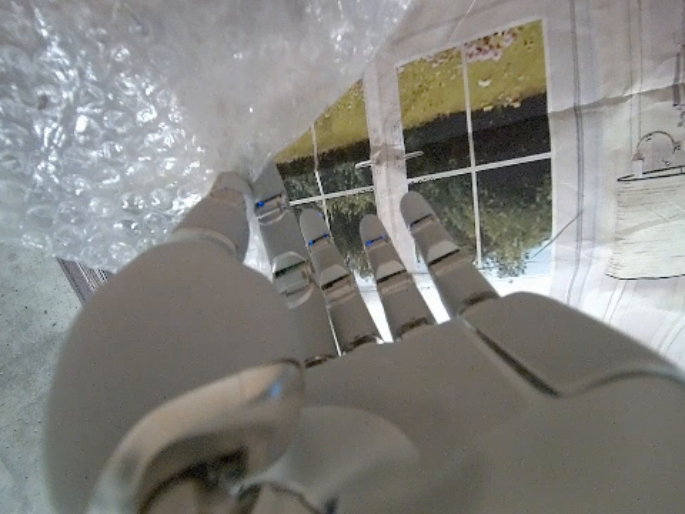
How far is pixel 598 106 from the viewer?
0.34 m

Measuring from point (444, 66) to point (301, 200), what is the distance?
228mm

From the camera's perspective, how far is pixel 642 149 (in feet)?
1.10

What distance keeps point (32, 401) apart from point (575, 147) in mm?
1052

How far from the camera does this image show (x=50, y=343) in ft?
2.29

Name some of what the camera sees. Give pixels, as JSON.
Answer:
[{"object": "bubble wrap", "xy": [44, 129]}]

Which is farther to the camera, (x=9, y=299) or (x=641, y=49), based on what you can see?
(x=9, y=299)

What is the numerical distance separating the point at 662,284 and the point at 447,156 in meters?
0.27

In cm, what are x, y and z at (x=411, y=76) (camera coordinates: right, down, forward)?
(7.9, -19.3, 38.2)

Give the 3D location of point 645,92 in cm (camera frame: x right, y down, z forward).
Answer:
(28.9, -14.4, 32.8)

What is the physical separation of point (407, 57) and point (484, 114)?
108 mm

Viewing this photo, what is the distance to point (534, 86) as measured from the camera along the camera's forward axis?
34.7 centimetres

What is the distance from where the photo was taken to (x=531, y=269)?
391 mm

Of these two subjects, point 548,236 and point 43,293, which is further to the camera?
point 43,293

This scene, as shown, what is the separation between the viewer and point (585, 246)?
369 millimetres

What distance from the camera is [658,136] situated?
33.0 centimetres

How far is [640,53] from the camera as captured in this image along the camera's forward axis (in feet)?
1.07

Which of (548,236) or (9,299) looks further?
(9,299)
